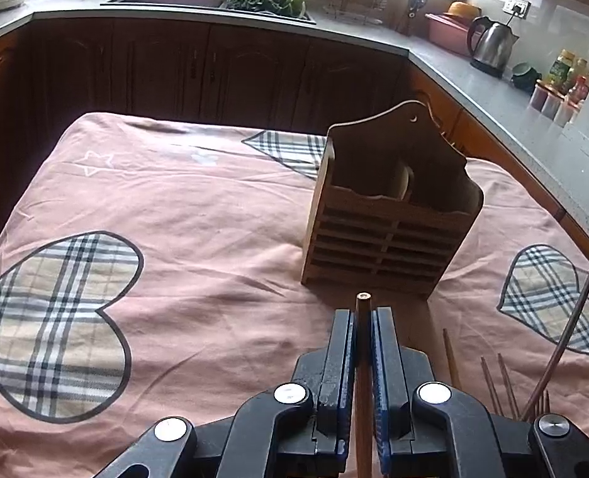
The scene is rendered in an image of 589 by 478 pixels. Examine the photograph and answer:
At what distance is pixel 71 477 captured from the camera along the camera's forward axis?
19.9cm

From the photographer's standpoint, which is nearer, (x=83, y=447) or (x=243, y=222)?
(x=83, y=447)

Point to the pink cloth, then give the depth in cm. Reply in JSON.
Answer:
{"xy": [189, 211], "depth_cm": 43.8}

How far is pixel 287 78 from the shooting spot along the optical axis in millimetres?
1313

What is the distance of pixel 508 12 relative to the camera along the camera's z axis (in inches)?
54.44

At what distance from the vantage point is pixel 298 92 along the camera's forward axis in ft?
4.436

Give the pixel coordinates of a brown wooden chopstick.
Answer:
(363, 405)

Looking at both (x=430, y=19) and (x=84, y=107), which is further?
(x=430, y=19)

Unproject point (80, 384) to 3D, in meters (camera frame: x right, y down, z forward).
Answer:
(-0.170, 0.112, 0.255)

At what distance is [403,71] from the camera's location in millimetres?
1293

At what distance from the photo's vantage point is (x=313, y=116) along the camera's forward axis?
4.658 ft

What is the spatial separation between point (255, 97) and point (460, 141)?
0.757 metres

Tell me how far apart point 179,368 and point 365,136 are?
26.2cm

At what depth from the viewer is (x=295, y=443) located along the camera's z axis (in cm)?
6.8

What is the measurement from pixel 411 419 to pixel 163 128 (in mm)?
591

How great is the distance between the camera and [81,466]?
8.19 inches

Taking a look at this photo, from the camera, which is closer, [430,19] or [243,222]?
[243,222]

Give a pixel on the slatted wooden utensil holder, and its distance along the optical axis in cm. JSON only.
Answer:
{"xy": [390, 236], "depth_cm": 34.8}

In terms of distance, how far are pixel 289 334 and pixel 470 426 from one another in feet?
0.923

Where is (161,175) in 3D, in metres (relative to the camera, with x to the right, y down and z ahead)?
(-0.174, -0.079, 0.480)
